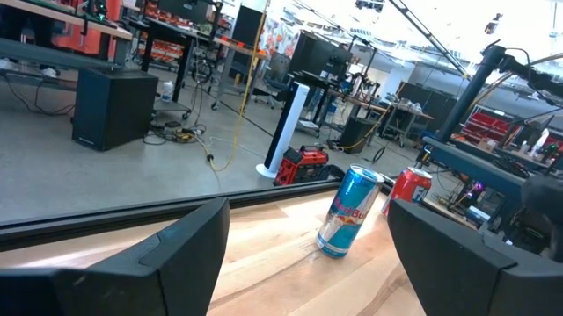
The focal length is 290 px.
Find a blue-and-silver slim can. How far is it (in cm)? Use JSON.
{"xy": [362, 183], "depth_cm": 37.9}
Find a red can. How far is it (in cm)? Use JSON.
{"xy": [411, 183], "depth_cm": 51.4}
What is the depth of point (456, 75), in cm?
457.8
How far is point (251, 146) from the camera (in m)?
3.285
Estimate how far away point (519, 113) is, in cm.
405.8
